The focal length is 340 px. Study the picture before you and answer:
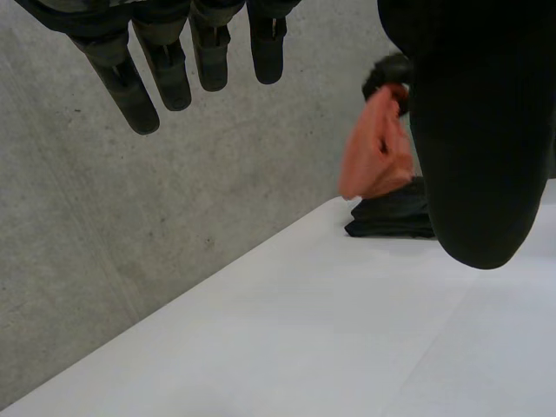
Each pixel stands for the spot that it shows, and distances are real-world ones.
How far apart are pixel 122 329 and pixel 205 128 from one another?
0.472m

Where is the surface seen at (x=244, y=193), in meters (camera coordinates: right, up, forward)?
(-0.087, 0.046, 0.865)

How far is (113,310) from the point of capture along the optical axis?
2.203 ft

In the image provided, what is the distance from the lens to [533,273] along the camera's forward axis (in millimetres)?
415

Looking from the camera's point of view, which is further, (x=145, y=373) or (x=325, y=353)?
(x=145, y=373)

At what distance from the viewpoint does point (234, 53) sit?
0.857 meters

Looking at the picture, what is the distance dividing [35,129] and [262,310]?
1.671 feet

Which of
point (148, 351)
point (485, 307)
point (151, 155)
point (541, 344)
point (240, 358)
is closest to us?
point (541, 344)

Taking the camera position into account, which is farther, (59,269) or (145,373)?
(59,269)

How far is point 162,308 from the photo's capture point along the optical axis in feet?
2.360

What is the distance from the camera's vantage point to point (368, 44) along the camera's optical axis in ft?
3.933

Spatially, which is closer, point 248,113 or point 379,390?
point 379,390

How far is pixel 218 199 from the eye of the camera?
819 millimetres

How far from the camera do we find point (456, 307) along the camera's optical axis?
1.332ft

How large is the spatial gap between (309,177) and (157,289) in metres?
0.522

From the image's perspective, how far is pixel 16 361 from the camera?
22.68 inches

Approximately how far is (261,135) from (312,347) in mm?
609

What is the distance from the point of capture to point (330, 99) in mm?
1070

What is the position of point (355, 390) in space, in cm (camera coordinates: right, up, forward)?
(7.8, -18.2, 34.4)

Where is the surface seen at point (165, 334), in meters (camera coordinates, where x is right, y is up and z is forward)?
(-0.201, -0.219, 0.601)

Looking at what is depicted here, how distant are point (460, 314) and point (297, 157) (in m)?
0.665

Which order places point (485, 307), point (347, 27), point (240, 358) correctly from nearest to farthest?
point (485, 307) → point (240, 358) → point (347, 27)
